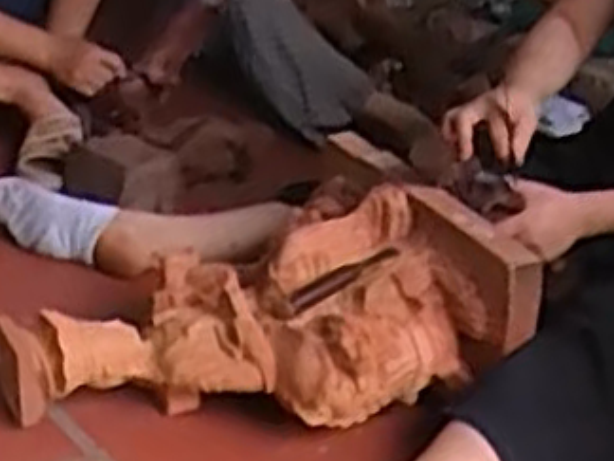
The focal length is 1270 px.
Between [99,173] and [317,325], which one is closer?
[317,325]

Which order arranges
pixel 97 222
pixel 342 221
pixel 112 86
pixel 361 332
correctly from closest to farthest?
pixel 361 332
pixel 342 221
pixel 97 222
pixel 112 86

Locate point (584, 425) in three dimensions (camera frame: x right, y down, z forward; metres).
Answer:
(0.269, 0.190, 1.237)

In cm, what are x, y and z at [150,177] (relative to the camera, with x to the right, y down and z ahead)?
(-20.5, -6.9, 166.4)

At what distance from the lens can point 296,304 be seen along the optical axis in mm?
1299

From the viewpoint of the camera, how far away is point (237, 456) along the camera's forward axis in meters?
1.29

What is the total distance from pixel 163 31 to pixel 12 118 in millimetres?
249

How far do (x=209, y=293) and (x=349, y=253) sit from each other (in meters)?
0.16

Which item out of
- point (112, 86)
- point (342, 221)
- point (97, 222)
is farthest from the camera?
point (112, 86)

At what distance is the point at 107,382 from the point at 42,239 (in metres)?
0.36

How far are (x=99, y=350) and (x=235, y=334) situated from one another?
5.35 inches

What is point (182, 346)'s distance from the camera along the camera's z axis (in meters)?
1.26

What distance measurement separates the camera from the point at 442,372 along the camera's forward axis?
1307 millimetres

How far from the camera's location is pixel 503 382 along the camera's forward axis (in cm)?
129.4

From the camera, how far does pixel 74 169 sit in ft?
5.52

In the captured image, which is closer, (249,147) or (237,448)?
(237,448)

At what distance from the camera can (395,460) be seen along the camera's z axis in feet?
4.24

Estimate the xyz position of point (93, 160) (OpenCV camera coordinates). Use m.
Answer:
(-0.282, -0.092, 1.680)

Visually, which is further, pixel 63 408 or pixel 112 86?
pixel 112 86

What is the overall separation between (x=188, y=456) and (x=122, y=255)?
0.36 metres

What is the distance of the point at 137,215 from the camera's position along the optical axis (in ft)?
5.23

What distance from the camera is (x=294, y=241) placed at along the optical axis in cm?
132.9

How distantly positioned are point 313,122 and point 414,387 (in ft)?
2.55
